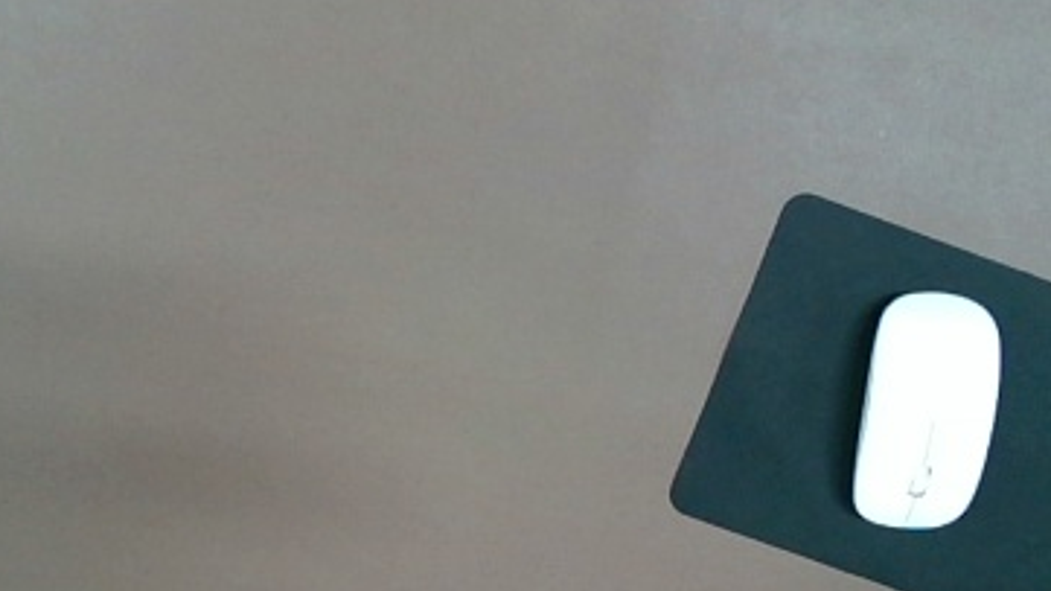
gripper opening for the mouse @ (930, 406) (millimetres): 57
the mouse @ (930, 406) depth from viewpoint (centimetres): 50.6
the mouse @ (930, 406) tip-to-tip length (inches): 4.3
